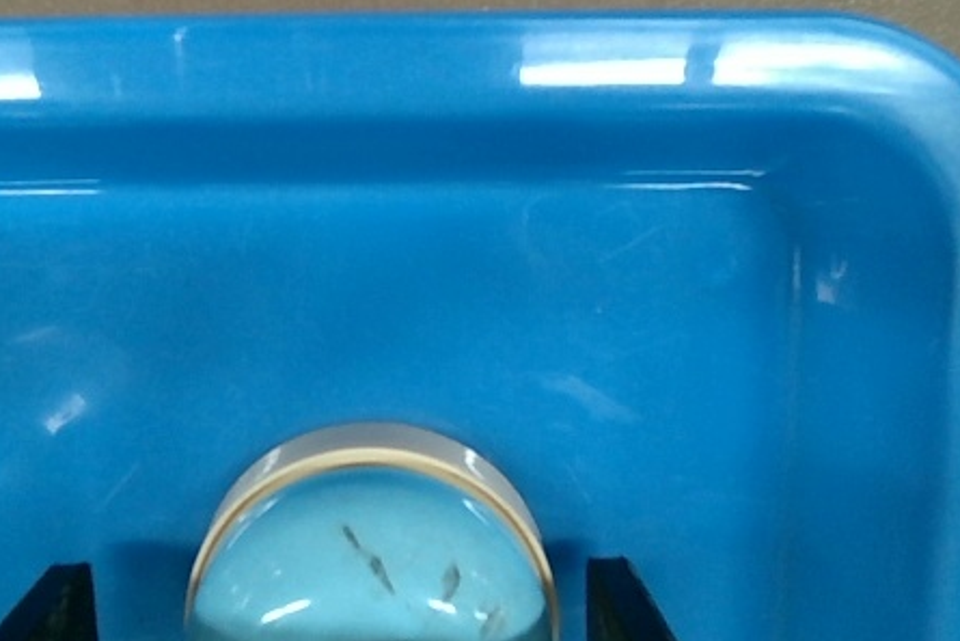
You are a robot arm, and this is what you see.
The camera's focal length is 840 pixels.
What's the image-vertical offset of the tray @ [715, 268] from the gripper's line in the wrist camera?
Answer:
Up by 6 cm
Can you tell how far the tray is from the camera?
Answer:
15 cm
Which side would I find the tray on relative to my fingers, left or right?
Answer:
Right
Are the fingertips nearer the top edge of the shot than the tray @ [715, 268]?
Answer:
No
